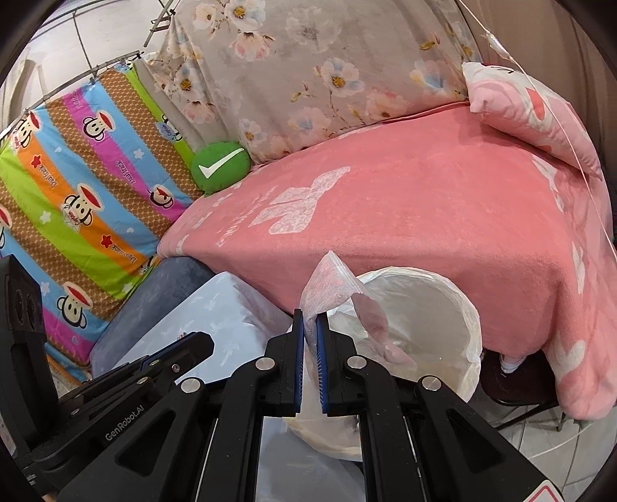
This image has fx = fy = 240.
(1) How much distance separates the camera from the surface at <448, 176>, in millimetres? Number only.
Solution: 365
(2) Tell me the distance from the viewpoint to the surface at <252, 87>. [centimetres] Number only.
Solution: 85.3
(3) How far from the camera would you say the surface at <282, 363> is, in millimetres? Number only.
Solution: 83
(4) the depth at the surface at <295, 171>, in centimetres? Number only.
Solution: 80.1
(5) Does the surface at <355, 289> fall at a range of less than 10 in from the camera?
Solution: Yes
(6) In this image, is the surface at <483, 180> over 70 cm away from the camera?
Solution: No
